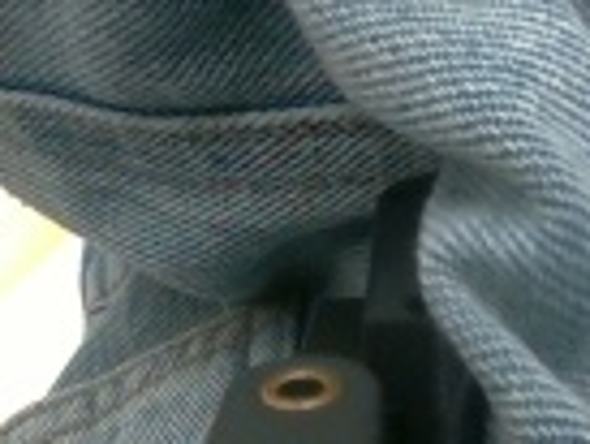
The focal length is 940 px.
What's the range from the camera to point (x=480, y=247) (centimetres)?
8.5 cm

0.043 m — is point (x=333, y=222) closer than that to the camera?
No

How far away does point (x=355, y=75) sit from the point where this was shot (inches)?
3.4 in

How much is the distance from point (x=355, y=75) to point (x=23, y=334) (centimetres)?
34.2 cm

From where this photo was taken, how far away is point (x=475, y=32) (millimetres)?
83 mm

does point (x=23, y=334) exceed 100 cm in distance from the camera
No

